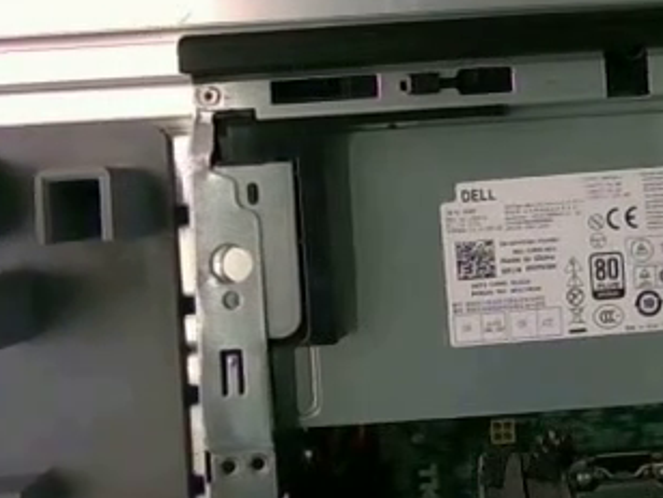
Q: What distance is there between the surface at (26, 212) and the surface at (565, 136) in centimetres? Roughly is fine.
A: 27cm.
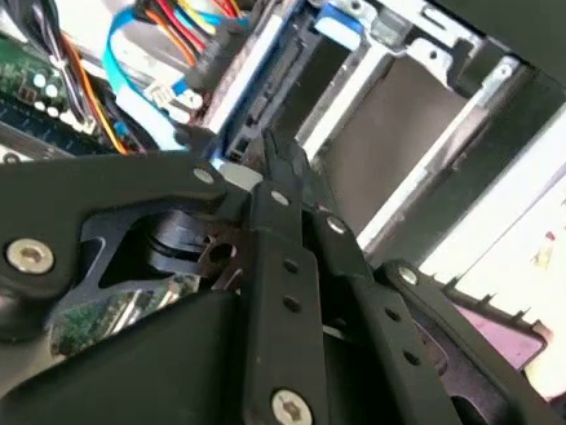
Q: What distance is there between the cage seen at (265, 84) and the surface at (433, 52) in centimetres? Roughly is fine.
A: 6cm.
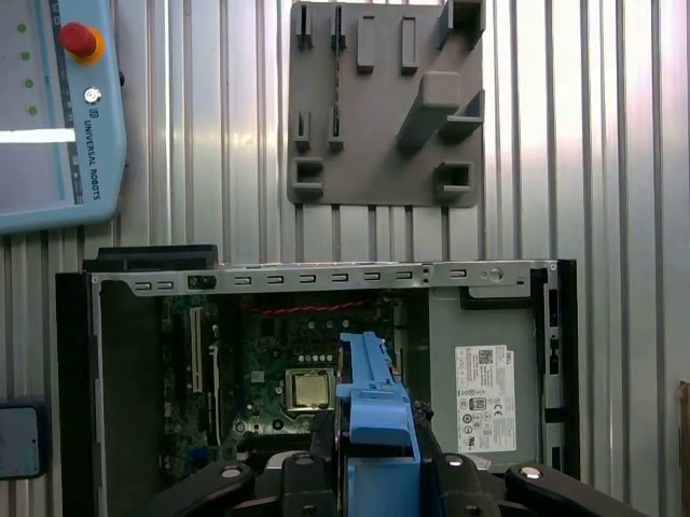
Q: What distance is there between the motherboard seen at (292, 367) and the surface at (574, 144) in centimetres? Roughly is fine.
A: 39cm.
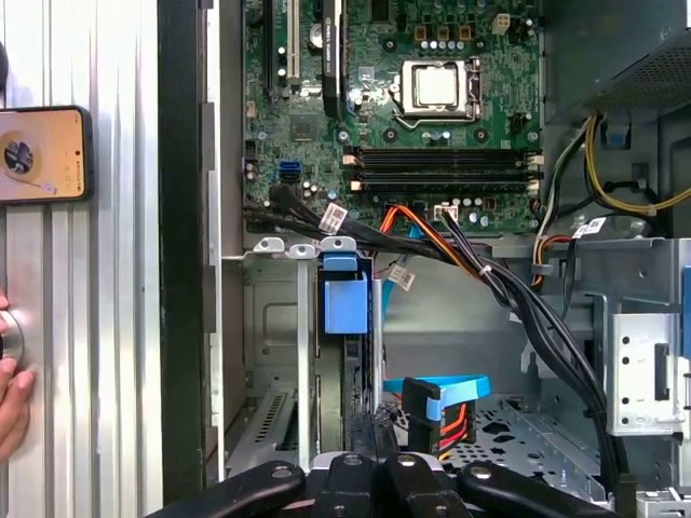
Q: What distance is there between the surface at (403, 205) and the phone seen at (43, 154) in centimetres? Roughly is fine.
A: 30cm.
